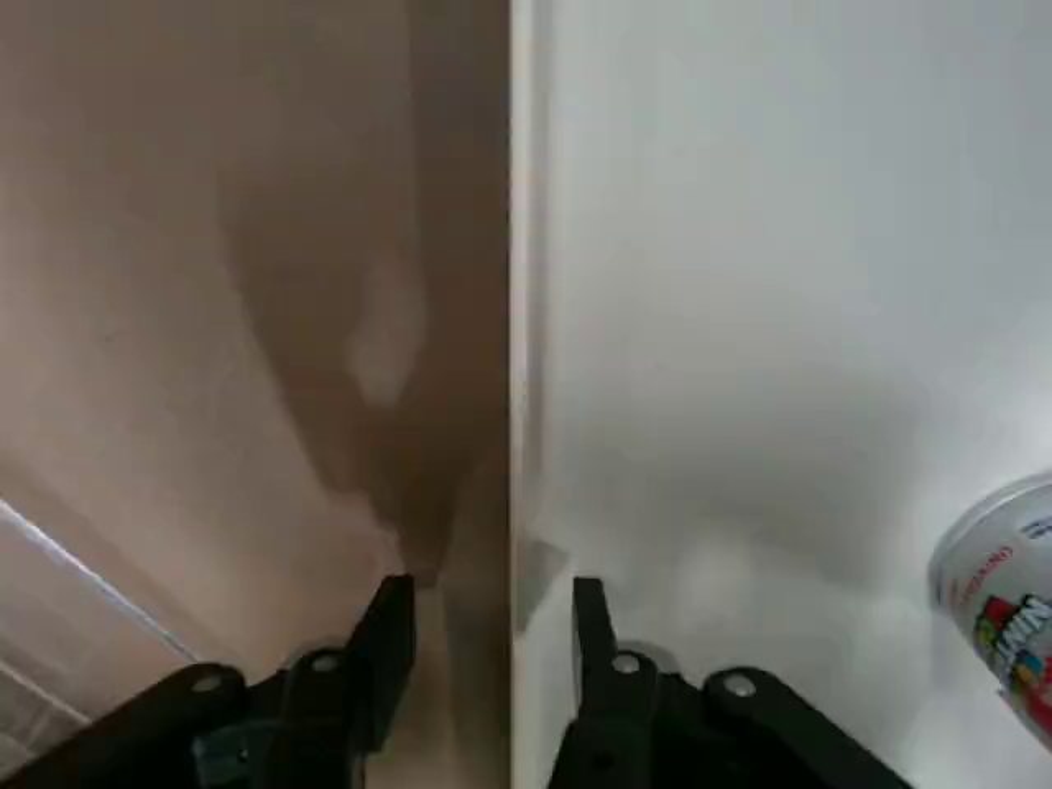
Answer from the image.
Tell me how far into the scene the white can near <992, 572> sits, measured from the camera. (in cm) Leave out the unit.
15.6
